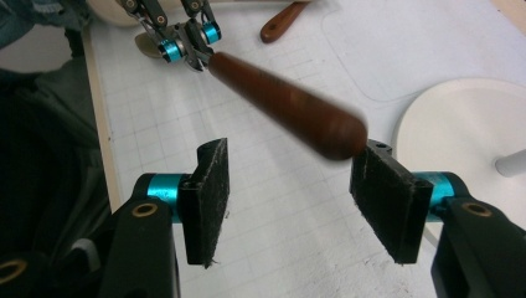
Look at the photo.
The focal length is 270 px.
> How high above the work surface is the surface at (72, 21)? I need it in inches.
approximately 1.1 inches
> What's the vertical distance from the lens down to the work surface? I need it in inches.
approximately 10.2 inches
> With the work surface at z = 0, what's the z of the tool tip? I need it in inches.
approximately 6.0 inches
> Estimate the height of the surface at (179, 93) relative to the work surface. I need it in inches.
approximately 0.0 inches
